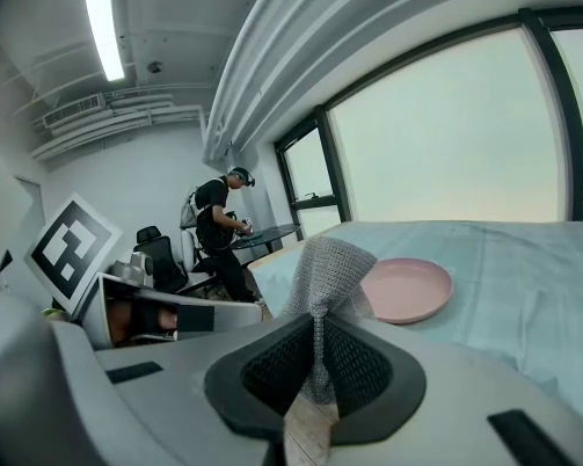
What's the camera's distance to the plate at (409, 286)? Roughly 0.36 meters.
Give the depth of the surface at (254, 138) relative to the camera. Somewhere near 2.10 meters.
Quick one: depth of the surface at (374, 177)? I'd estimate 1.26 meters.
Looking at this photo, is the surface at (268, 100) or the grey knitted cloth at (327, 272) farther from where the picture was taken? My answer is the surface at (268, 100).
